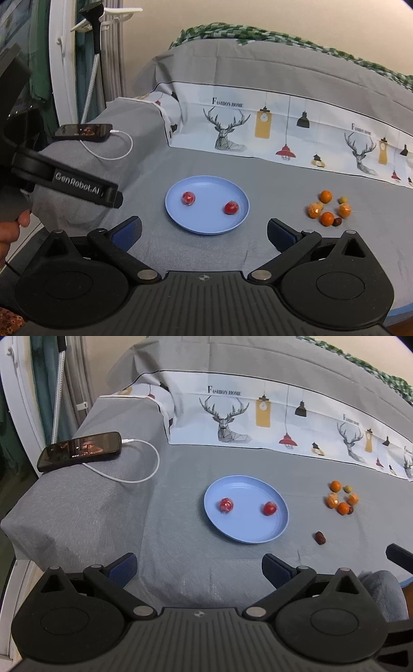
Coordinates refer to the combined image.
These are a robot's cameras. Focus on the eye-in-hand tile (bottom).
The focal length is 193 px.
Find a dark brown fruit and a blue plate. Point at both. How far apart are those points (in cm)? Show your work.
Dark brown fruit: at (320, 538), depth ≈ 37.4 cm
Blue plate: at (248, 535), depth ≈ 38.5 cm
Offset in the image plane ≈ 17.6 cm
Depth offset = 38.5 - 37.4 = 1.1 cm
Total distance = √(offset in the image plane² + depth offset²) = √(17.6² + 1.1²) = 17.6 cm
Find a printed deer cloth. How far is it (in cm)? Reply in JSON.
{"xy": [258, 421], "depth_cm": 64.7}
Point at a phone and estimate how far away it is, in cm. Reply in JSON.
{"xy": [80, 450], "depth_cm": 27.5}
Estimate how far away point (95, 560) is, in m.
0.20
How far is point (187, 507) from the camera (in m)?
0.43
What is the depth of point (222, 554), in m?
0.36
